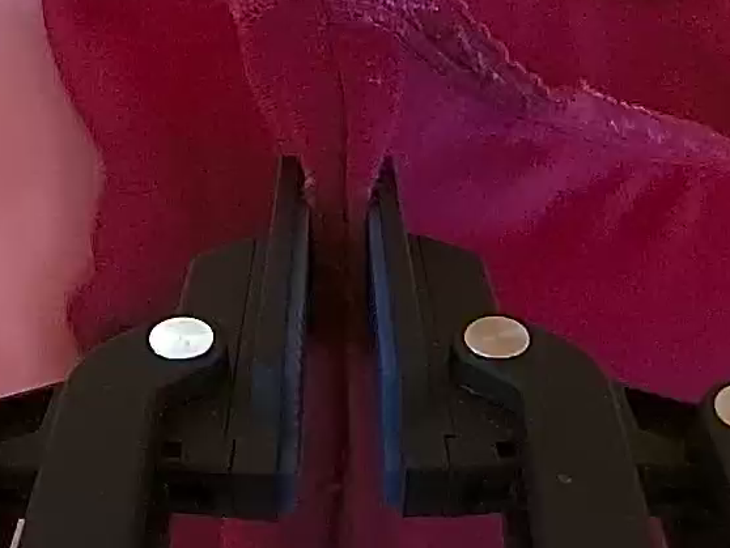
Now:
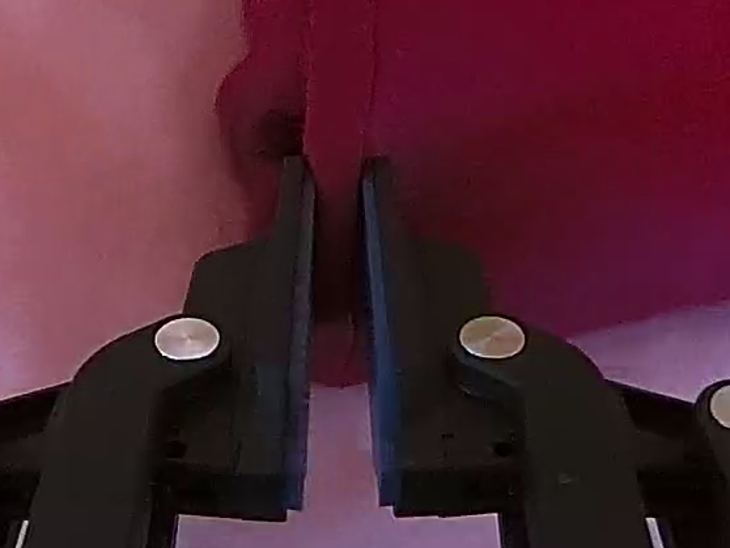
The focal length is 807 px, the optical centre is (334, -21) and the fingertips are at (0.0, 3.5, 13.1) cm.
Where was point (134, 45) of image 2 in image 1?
[3, 261]
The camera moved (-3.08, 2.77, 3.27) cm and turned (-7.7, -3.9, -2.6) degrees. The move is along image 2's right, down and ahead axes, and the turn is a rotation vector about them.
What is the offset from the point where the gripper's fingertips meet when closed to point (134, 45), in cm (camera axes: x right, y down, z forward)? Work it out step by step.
Same point in image 1: (3, 261)
Lens distortion: too large to triangulate
Depth by eye: about 16.5 cm
Right of the camera = (x - centre x) * depth / focal length = (134 - 334) * 16.5 / 807 = -4.1 cm
Down from the camera = (y - centre y) * depth / focal length = (45 - (-21)) * 16.5 / 807 = 1.3 cm
Offset = (right, down, depth) - fingertips = (-4.1, 1.3, 16.5) - (0.0, 3.5, 13.1) = (-4.1, -2.2, 3.4) cm
Is that point where the fingertips would close? no
